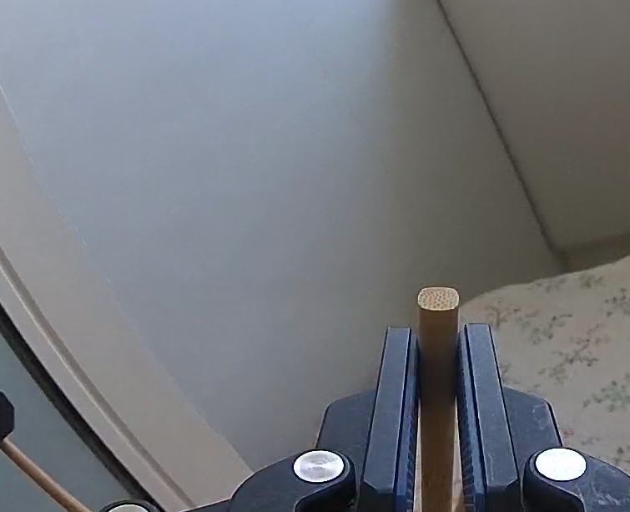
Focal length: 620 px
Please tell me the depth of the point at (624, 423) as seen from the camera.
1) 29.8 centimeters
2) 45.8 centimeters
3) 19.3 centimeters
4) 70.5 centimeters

2

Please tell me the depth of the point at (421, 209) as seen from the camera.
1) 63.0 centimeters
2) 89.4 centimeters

2

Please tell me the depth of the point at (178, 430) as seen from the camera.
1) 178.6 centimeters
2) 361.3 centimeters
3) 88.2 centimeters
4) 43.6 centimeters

4

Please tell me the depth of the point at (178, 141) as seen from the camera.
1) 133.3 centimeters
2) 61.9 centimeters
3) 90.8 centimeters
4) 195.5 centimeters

2

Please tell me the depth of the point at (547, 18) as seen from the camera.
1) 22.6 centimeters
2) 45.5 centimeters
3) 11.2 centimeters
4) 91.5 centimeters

4

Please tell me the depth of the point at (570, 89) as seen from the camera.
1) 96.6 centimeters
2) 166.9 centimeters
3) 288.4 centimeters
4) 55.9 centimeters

1

